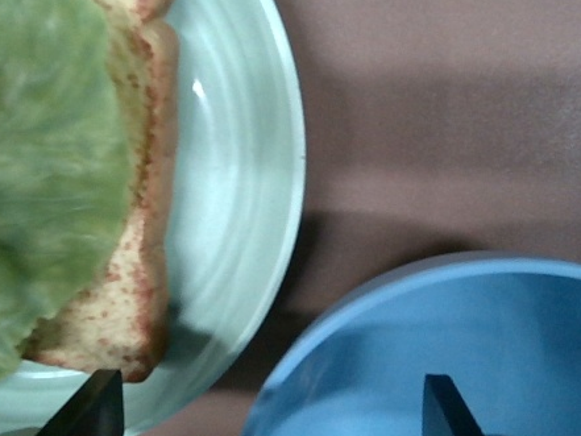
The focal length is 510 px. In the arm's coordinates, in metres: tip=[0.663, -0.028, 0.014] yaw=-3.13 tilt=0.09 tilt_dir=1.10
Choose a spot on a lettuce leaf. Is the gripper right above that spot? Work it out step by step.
Lettuce leaf: at (4, 146)
Going straight down, the gripper lands at: (273, 401)
Offset right in the image: about -0.069 m
Offset up in the image: about 0.084 m
Image right, in the arm's axes = (cos(yaw), sin(yaw)) = (cos(-3.13), sin(-3.13)) = (-1.000, -0.012)
Image up, in the arm's axes = (-sin(yaw), cos(yaw)) = (0.012, -1.000)
Move = offset right * image right + offset up * image up = -0.069 * (-1.000, -0.012) + 0.084 * (0.012, -1.000) = (0.070, -0.083) m
Target = tip + move = (0.663, -0.028) + (0.070, -0.083) = (0.733, -0.111) m
Length of the move = sqrt(0.070^2 + (-0.083)^2) = 0.109 m
Lined up (within 0.02 m)? 0.109 >= 0.02, so no
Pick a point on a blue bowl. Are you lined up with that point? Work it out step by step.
Blue bowl: at (579, 361)
Going straight down, the gripper lands at: (273, 401)
Offset right in the image: about 0.096 m
Offset up in the image: about 0.014 m
Image right, in the arm's axes = (cos(yaw), sin(yaw)) = (cos(-3.13), sin(-3.13)) = (-1.000, -0.012)
Image up, in the arm's axes = (-sin(yaw), cos(yaw)) = (0.012, -1.000)
Move = offset right * image right + offset up * image up = 0.096 * (-1.000, -0.012) + 0.014 * (0.012, -1.000) = (-0.096, -0.015) m
Target = tip + move = (0.663, -0.028) + (-0.096, -0.015) = (0.567, -0.043) m
Length of the move = sqrt((-0.096)^2 + (-0.015)^2) = 0.097 m
Lined up (within 0.02 m)? 0.097 >= 0.02, so no
